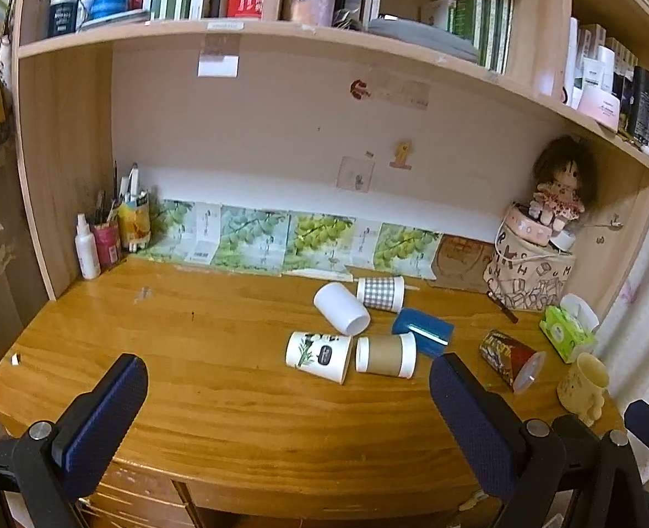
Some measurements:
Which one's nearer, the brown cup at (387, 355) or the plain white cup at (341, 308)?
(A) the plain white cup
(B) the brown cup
(B) the brown cup
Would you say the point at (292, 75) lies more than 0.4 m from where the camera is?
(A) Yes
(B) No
(A) Yes
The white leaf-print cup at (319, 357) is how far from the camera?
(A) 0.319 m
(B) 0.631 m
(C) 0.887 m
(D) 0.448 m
(D) 0.448 m
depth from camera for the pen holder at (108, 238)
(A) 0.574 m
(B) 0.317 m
(A) 0.574 m
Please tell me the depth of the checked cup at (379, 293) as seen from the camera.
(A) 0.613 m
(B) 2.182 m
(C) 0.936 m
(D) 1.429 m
(A) 0.613 m
